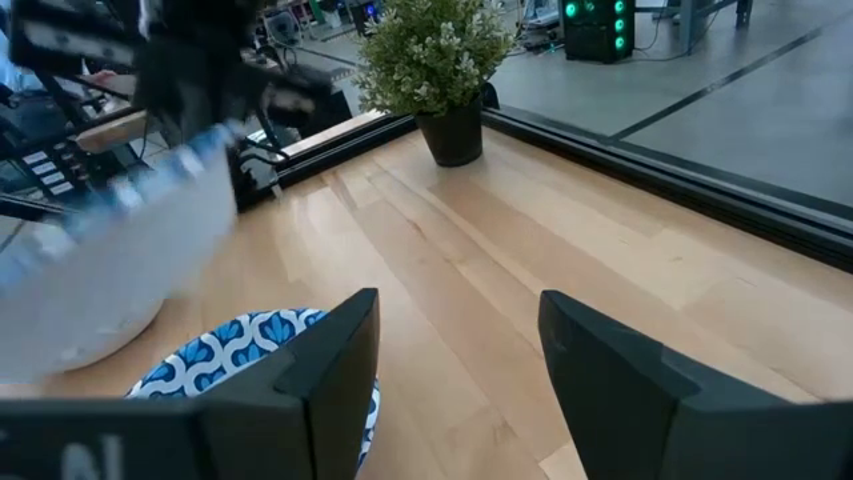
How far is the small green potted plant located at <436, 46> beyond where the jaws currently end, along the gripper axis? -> About 388mm.
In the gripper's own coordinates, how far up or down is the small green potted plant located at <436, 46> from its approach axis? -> Up 88mm.
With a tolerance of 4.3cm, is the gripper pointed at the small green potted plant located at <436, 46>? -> No.
